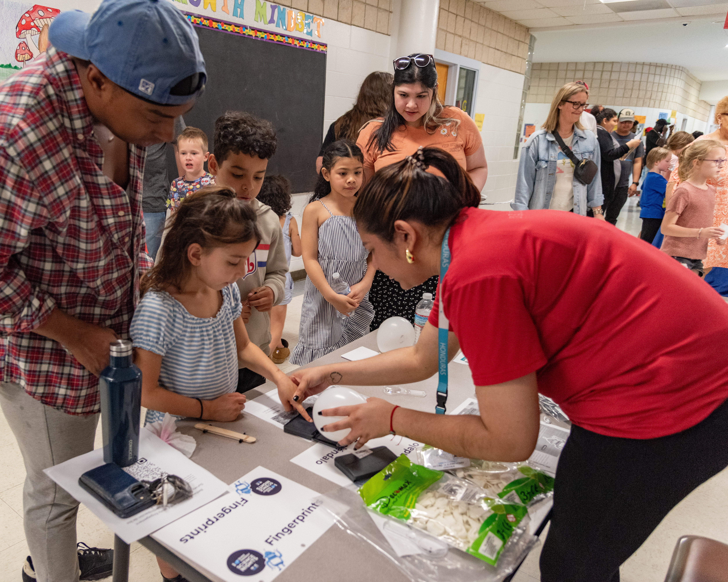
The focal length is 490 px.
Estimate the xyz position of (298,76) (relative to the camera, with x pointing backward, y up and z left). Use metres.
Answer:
(-4.03, 1.77, 0.54)

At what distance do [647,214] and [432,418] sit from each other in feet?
14.3

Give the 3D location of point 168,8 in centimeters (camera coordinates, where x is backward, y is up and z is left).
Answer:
(-89, 51, 35)

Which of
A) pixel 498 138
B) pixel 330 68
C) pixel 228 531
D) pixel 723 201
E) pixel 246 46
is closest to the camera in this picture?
pixel 228 531

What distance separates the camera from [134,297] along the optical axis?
3.93 ft

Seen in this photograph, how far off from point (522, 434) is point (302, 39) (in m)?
3.96

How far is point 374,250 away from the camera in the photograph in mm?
1022

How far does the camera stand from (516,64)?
290 inches

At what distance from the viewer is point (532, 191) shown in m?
3.52

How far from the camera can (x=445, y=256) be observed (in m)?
0.94

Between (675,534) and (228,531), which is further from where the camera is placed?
(675,534)

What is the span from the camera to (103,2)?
874 millimetres

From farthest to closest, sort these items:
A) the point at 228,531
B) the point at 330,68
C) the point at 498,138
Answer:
the point at 498,138, the point at 330,68, the point at 228,531

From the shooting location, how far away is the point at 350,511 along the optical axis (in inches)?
36.2

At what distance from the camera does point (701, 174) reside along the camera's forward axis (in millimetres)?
2994

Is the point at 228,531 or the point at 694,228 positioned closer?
the point at 228,531

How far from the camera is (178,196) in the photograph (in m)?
2.93

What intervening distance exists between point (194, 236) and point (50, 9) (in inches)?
92.4

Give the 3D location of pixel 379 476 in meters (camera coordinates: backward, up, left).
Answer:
(-0.98, -0.37, -0.03)

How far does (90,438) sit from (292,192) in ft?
10.8

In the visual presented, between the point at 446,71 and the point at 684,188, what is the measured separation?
3.67 meters

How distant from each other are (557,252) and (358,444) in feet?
1.84
